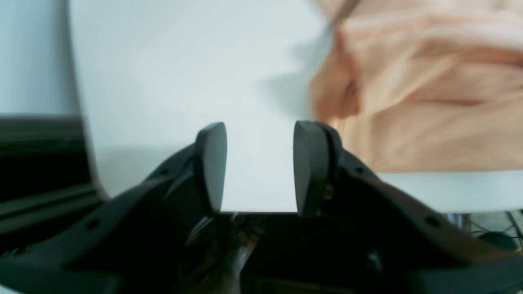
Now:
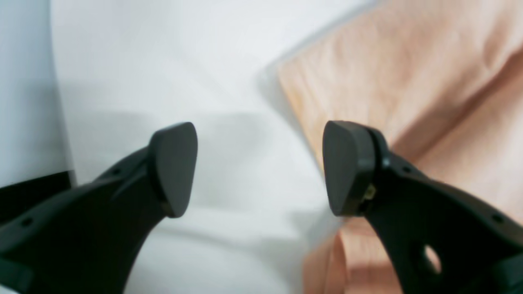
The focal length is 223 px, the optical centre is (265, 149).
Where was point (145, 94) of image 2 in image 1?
out of view
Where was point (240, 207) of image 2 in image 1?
[240, 67]
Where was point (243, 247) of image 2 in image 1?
[245, 108]
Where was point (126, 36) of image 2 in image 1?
out of view
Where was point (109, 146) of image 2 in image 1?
[106, 23]
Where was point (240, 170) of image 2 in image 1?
[239, 30]
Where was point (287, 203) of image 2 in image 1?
[285, 54]
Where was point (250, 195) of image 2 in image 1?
[249, 53]
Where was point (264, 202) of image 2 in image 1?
[263, 58]
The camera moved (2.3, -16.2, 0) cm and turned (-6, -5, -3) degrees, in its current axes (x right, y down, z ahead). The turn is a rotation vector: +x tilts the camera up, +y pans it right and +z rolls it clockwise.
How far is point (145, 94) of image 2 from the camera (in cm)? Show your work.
Same point in image 1: out of view, so can't triangulate
Depth by eye ≈ 21.4 cm
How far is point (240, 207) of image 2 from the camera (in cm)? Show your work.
Same point in image 1: (240, 67)
Lens distortion: small
Without the rotation = (240, 67) rotated by (6, 5, 3) degrees = (264, 39)
Shift in y = 39 - 207 = -168 px
Pixels from centre = 39 - 149 = -110 px
Depth = (focal length × move down - pixels from centre × move ahead) / shift = (223 × (-16.2) - (-110) × 0) / (-168) = (-3612.6 - 0) / (-168) = -3612.6 / (-168) = 21.5 cm
